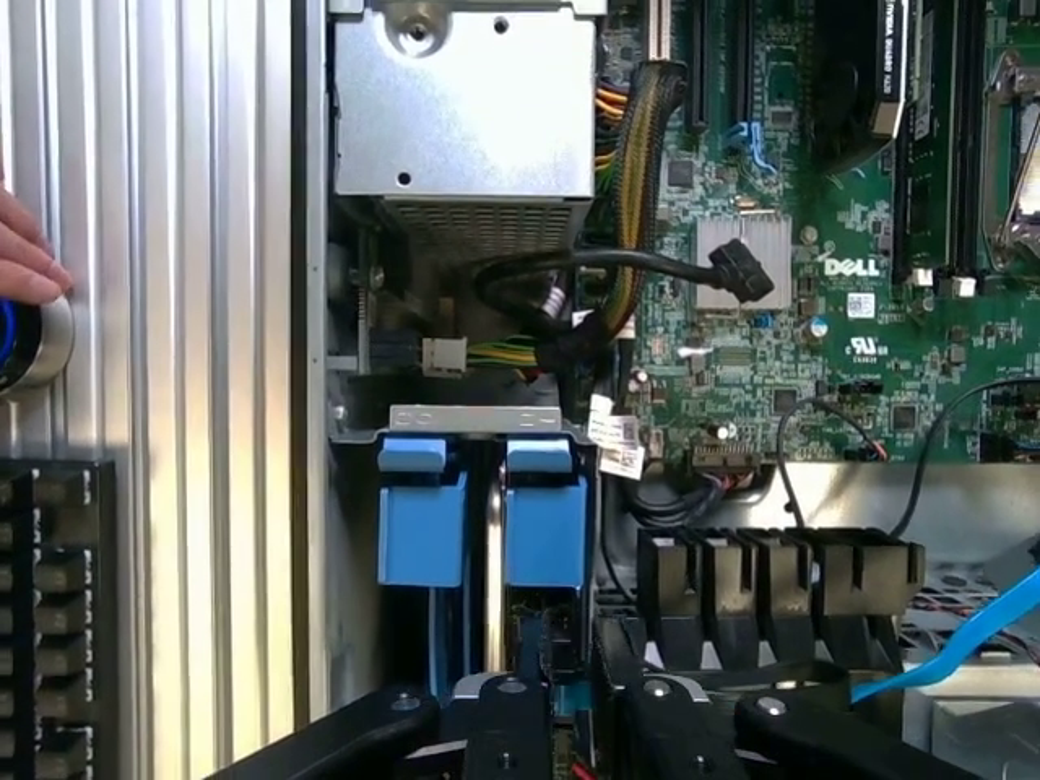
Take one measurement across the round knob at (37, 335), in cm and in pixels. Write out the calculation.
True size ≈ 4.1 cm
Opposite edges: (37, 306), (37, 387)
Size in pixels = 387 - 306 = 81 px
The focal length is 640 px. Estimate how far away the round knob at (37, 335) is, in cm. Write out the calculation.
Depth = focal length × true size / size in pixels = 640 × 4.1 / 81 = 32.4 cm
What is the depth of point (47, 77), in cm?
31.9
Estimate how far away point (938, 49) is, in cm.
27.3
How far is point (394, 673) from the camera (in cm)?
22.7
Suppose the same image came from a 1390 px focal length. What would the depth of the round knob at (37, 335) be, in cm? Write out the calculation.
Depth = focal length × true size / size in pixels = 1390 × 4.1 / 81 = 70.4 cm
